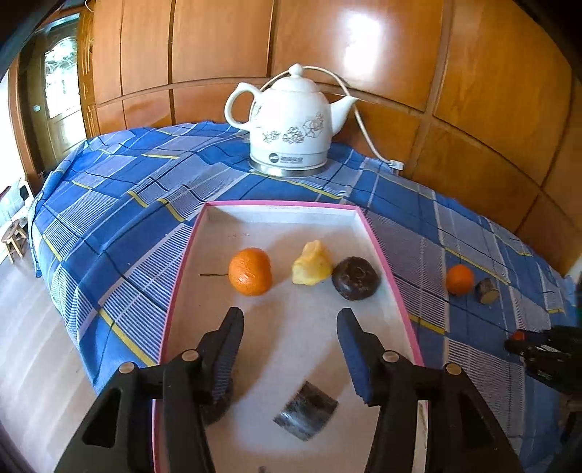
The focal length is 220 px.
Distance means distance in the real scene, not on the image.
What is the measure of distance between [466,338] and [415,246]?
147 millimetres

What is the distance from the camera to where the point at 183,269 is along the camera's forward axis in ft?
0.595

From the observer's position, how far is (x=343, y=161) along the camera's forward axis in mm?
451

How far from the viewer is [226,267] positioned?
0.219 m

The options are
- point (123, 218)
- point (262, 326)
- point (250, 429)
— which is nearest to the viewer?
point (250, 429)

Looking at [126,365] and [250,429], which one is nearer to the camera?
[126,365]

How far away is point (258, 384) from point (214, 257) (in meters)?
0.135

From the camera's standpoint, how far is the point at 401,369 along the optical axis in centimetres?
6.7

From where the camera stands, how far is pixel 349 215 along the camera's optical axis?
267 millimetres

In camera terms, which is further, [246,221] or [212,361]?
[246,221]

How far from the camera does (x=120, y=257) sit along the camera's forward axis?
7.85 inches

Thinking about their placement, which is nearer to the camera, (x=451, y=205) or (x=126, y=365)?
(x=126, y=365)

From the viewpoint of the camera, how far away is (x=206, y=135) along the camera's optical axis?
524 millimetres

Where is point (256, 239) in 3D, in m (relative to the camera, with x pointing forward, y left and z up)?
(0.251, 0.037, 0.016)

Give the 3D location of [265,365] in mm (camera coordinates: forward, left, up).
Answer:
(156, 18, -86)

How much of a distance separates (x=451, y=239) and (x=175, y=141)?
67.6 cm

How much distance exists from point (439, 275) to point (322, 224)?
17.3 centimetres

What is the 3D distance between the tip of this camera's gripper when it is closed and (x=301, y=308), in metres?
0.067

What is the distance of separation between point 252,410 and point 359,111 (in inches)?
21.74

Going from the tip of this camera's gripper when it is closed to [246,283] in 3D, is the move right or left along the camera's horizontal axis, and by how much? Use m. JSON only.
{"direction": "left", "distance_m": 0.034}

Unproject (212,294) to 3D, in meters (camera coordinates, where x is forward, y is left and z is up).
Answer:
(0.195, 0.070, -0.037)

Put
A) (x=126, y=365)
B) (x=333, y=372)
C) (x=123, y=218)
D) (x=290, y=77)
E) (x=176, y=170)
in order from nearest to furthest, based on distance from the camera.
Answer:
(x=126, y=365) < (x=333, y=372) < (x=123, y=218) < (x=290, y=77) < (x=176, y=170)

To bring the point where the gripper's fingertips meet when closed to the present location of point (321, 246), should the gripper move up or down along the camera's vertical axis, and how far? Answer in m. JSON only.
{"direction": "up", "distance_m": 0.042}

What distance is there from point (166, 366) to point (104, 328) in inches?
6.48

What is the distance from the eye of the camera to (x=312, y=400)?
0.364 ft

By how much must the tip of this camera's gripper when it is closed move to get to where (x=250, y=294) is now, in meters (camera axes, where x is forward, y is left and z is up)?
(0.053, 0.032, 0.000)

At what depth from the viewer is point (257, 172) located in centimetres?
37.3
